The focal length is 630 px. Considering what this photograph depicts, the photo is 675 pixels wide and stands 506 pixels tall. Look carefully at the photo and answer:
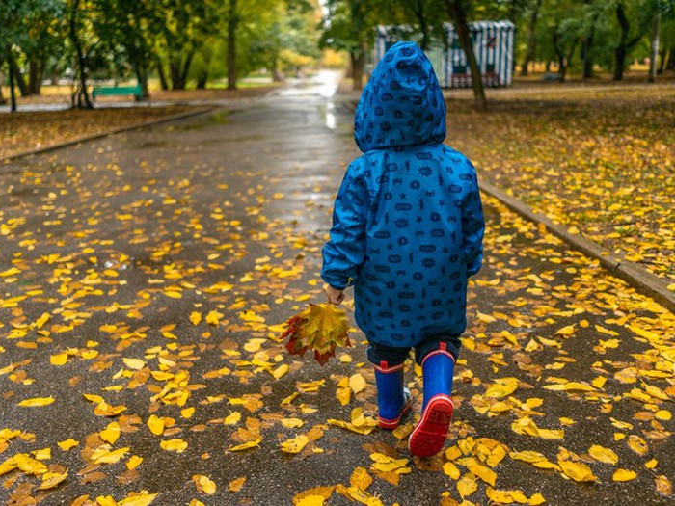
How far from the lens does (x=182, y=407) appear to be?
11.3ft

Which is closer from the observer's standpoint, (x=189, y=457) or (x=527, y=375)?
(x=189, y=457)

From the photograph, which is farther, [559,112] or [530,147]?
[559,112]

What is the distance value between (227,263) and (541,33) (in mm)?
43426

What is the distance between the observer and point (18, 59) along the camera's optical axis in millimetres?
24646

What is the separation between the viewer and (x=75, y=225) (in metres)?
7.58

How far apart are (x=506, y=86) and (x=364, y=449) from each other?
121 ft

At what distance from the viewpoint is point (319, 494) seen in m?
2.68

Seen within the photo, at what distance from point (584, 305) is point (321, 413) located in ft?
7.93

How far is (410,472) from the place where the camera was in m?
2.81

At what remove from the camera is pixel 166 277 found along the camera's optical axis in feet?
18.4

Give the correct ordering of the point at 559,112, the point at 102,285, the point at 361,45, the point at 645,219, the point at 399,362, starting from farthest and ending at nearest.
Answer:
the point at 361,45, the point at 559,112, the point at 645,219, the point at 102,285, the point at 399,362

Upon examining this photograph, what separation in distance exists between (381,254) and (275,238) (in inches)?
169

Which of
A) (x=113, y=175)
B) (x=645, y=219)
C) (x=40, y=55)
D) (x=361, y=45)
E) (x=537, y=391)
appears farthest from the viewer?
(x=361, y=45)

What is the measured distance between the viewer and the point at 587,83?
34720mm

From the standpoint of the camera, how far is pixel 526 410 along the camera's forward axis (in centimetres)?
332

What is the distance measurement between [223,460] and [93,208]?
6.34 meters

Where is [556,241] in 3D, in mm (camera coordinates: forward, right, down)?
(6366, 2213, -117)

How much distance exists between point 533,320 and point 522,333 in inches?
10.3

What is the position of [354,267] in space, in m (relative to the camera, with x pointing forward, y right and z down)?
(2.68, 0.07, 0.06)

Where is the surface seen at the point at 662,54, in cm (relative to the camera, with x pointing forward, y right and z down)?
(4345, 2239, -1366)

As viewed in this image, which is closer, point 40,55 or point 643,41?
point 40,55

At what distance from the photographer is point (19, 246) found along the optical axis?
22.0 ft
